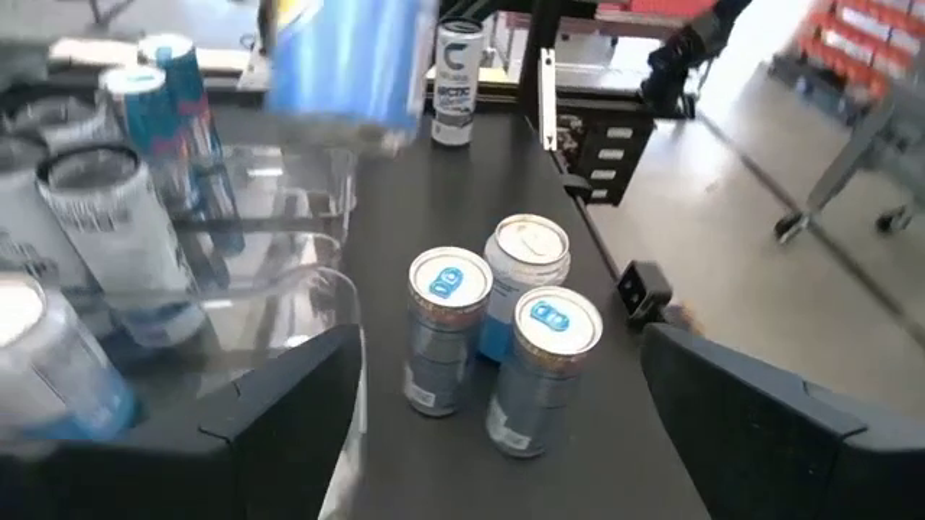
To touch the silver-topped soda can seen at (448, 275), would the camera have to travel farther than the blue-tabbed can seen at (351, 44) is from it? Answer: yes
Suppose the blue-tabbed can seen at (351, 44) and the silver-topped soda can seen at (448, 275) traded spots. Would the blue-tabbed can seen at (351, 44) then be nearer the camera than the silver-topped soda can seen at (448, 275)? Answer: no
